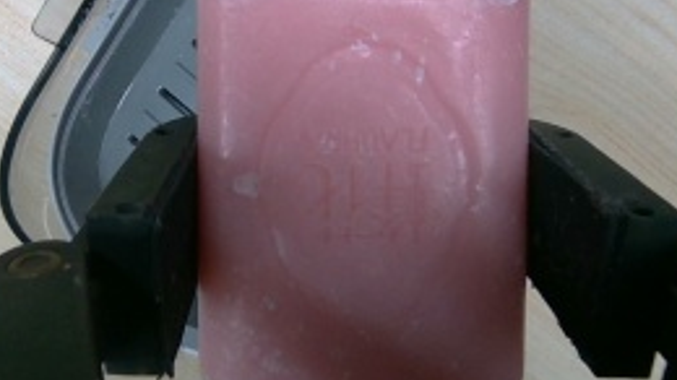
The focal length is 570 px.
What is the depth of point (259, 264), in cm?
8.1
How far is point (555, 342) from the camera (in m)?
0.192
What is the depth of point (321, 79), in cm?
7.8
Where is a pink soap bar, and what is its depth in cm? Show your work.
Pixel: (365, 27)
Edges: (201, 176), (524, 176)
Size in the image = 524 − 201 = 323 px
Real size ≈ 4.7 cm
Distance from the camera = focal length × real size / size in the image = 570 × 4.7 / 323 = 8.3 cm
